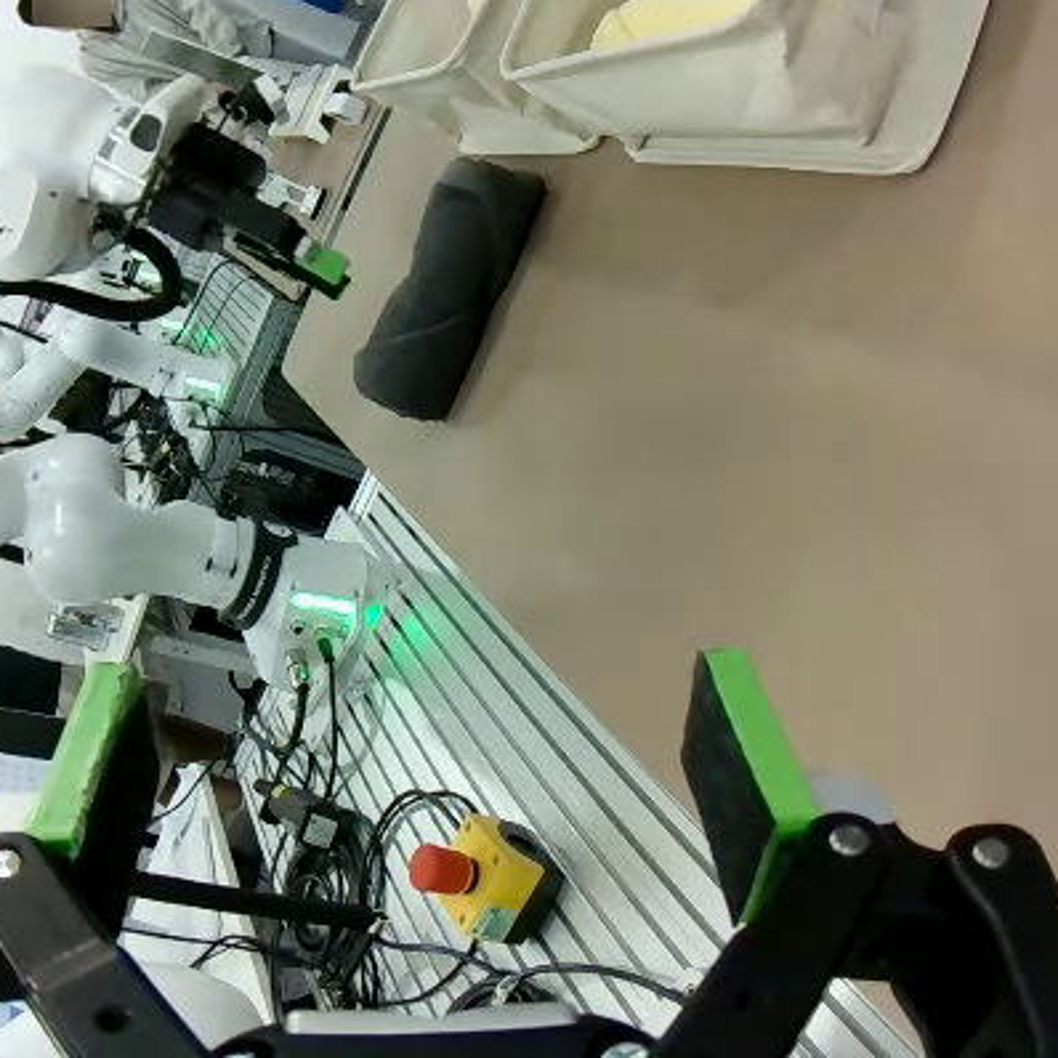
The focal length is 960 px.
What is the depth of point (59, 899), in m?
0.08
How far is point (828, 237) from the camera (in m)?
0.46
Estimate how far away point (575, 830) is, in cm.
69.0
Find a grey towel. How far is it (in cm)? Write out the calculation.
Position in the image: (453, 291)
Endpoints: (392, 409), (502, 167)
Size in the image = √((502 − 392)² + (409 − 167)²) = 266 px
Physical size ≈ 20.7 cm
Depth = focal length × physical size ÷ size in the image = 960 × 20.7 ÷ 266 = 74.7 cm
